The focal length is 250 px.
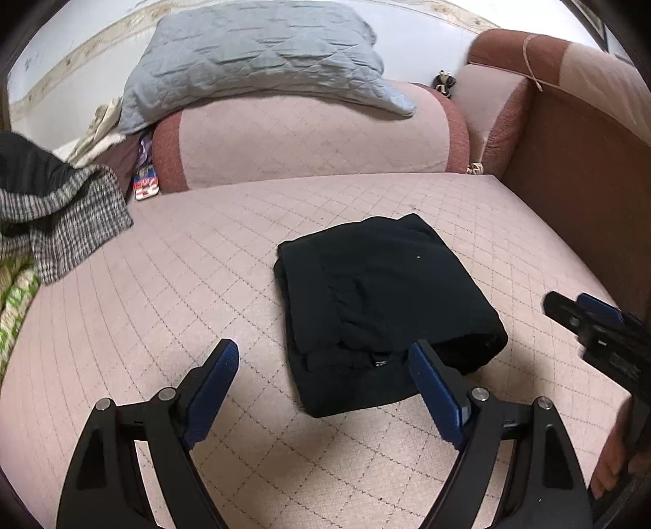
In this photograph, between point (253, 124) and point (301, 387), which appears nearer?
point (301, 387)

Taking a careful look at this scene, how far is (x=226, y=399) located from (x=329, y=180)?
426 mm

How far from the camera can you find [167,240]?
32.8cm

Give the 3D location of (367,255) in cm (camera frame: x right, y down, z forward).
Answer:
(4.4, -1.7, 24.8)

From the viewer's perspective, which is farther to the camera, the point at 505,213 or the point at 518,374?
the point at 505,213

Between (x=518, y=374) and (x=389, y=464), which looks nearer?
(x=389, y=464)

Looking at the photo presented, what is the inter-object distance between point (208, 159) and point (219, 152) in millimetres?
29

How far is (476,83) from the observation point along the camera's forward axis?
499 millimetres

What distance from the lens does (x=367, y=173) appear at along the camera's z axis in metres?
0.534

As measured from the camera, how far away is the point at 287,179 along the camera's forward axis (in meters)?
0.484

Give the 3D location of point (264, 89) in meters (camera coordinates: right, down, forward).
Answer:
(-0.125, -0.389, 0.414)

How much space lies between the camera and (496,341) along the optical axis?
0.176m

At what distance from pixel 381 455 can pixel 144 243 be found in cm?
42.0

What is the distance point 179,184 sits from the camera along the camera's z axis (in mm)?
465

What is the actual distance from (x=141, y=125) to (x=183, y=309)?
48.4 cm

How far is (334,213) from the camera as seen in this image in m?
0.377

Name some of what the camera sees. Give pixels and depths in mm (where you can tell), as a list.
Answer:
- houndstooth garment [65, 220]
- rounded backrest [309, 138]: 466 mm
- pink quilted sofa seat [195, 276]: 277 mm
- grey quilted pillow [261, 61]

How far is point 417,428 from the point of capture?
16.4 centimetres
